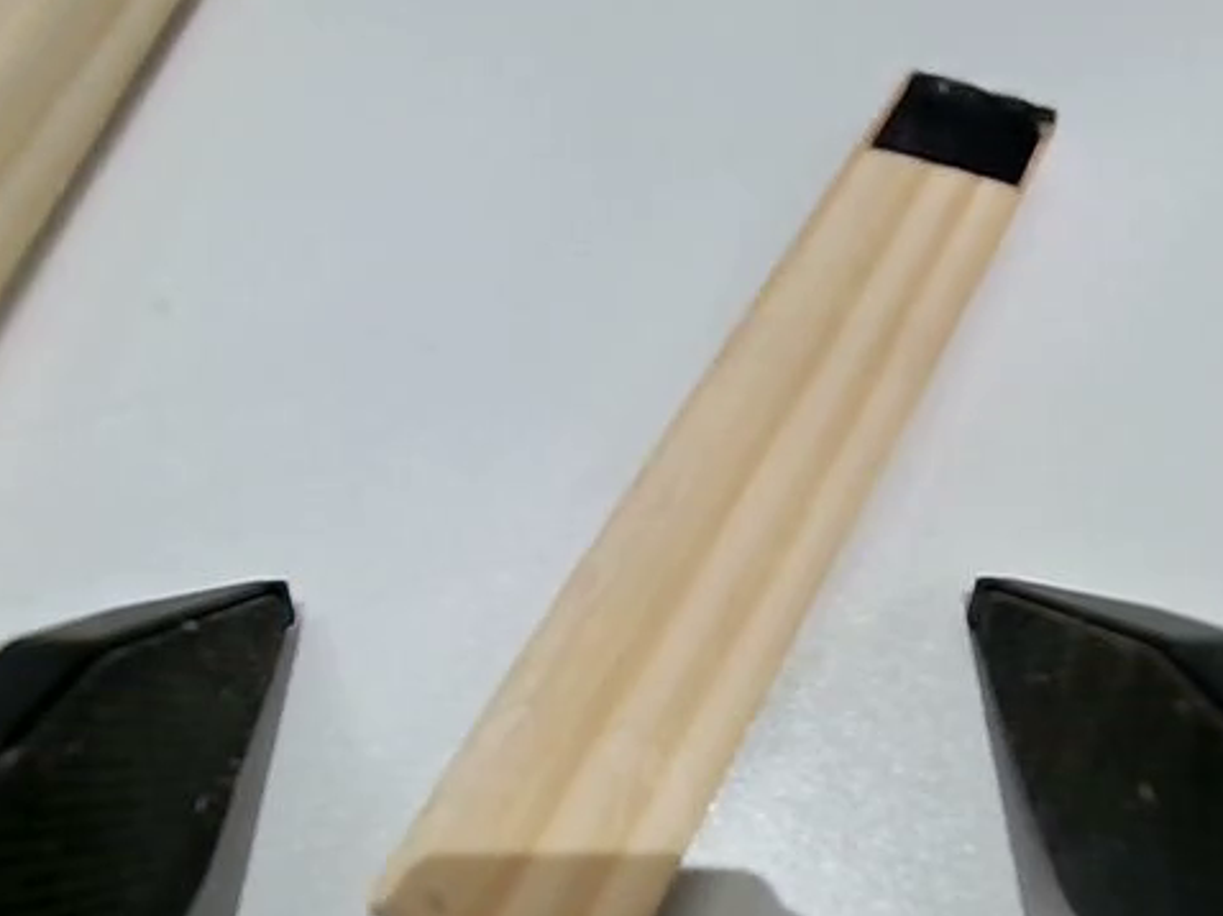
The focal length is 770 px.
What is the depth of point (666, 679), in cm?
8.9
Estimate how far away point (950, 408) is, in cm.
11.7
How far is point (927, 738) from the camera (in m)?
0.098
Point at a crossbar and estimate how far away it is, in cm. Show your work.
Position in the image: (761, 456)
Edges: (627, 489), (821, 588)
Size in pixels = √((821 − 627)² + (588 − 489)²) = 218 px
True size ≈ 2.7 cm
Distance from the camera = focal length × true size / size in pixels = 770 × 2.7 / 218 = 9.5 cm
